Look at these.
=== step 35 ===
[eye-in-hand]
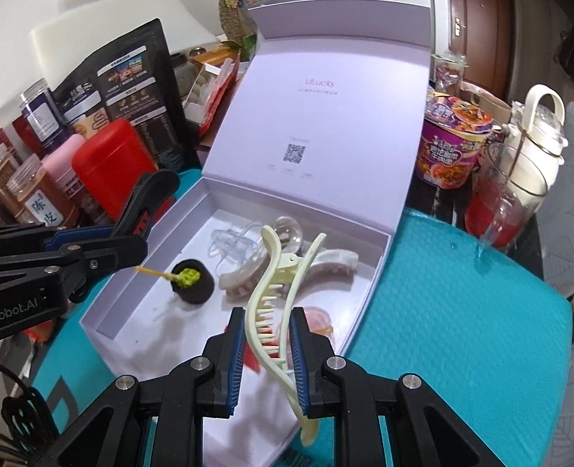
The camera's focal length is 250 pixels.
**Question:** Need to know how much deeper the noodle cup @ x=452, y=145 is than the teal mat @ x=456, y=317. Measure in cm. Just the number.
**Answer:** 5.9

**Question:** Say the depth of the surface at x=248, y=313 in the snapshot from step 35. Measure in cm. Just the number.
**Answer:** 10.6

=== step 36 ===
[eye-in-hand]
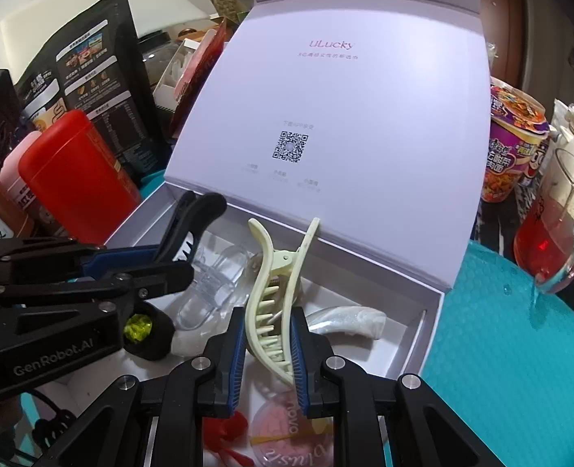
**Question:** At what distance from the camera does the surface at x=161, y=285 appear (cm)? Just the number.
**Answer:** 11.4

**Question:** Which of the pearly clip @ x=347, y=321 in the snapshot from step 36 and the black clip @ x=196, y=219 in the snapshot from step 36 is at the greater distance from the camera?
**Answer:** black clip

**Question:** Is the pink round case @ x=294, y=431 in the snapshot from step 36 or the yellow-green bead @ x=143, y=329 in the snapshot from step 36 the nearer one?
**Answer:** pink round case

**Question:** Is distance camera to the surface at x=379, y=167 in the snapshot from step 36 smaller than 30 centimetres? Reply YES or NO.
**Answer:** YES

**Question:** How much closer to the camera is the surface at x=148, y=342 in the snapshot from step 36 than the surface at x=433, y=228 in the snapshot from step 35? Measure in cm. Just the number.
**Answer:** 10.8

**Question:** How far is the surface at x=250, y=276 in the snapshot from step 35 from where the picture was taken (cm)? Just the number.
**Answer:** 21.4

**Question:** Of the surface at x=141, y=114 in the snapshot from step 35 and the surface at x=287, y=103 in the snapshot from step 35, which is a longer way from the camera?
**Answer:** surface at x=141, y=114 in the snapshot from step 35

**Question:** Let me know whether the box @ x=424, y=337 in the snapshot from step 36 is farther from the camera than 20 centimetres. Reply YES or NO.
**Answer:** NO

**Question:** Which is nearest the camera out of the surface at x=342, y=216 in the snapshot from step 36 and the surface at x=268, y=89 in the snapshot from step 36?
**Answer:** surface at x=342, y=216 in the snapshot from step 36

